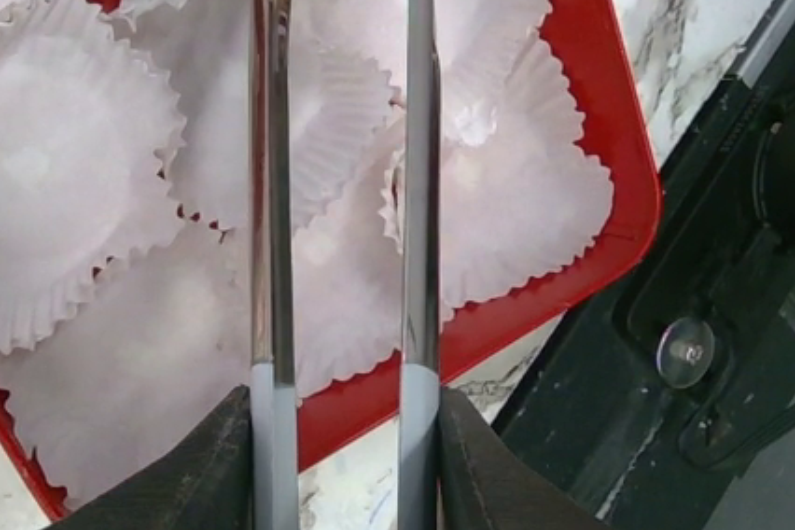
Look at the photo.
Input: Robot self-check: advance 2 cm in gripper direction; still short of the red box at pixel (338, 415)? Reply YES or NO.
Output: YES
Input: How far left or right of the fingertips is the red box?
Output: The lateral shift required before the jaws line up with the red box is 0.6 cm to the left.
